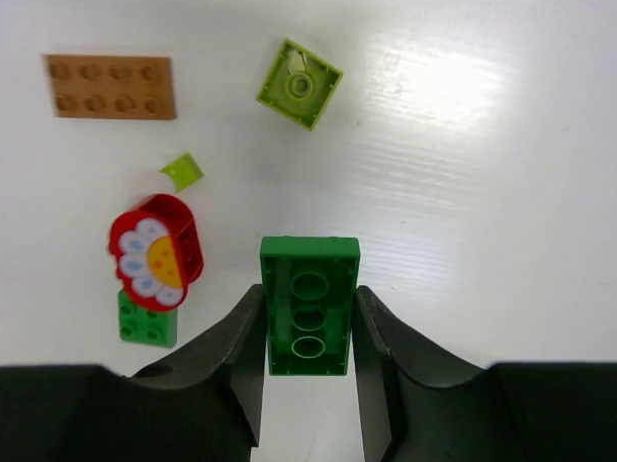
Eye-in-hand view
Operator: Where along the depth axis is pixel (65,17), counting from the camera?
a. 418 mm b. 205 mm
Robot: b
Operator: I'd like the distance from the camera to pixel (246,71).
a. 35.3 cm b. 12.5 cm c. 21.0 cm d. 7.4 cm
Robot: c
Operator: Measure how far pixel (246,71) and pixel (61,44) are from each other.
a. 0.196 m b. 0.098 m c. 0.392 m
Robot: b
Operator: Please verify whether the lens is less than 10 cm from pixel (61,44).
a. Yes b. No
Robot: b
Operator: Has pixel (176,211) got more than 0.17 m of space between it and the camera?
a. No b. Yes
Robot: b
